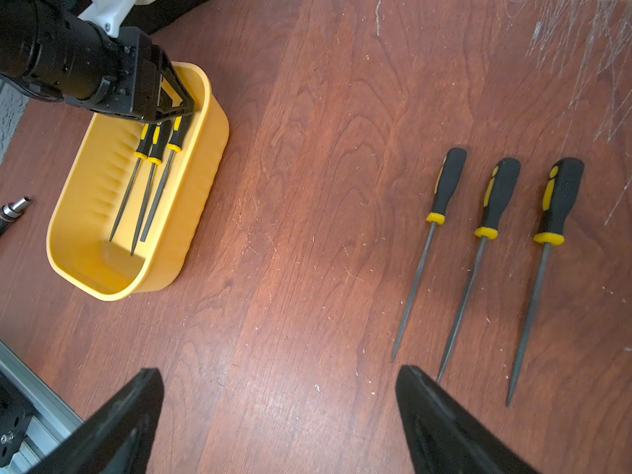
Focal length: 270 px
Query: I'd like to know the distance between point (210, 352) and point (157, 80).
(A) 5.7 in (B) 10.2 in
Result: (B)
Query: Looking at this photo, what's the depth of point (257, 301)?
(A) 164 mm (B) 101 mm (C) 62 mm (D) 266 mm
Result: (D)
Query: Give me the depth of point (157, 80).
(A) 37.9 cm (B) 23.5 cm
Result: (B)
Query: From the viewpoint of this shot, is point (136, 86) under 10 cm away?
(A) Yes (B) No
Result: (B)
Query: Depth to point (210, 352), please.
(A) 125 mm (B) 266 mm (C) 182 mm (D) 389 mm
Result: (B)
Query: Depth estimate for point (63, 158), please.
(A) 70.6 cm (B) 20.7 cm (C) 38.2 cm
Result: (C)
